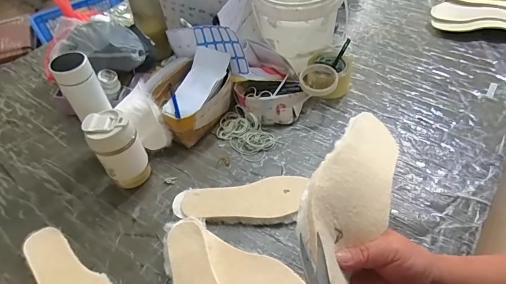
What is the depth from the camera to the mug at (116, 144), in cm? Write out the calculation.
Edge pixels: (91, 113), (139, 186)
True span across the line of sight ≈ 17.2 cm
Span in pixels = √((139 - 91)² + (186 - 113)²) = 87 px
Focal length ≈ 350 px
Depth = focal length · true span / span in pixels = 350 · 17.2 / 87 = 69.2 cm
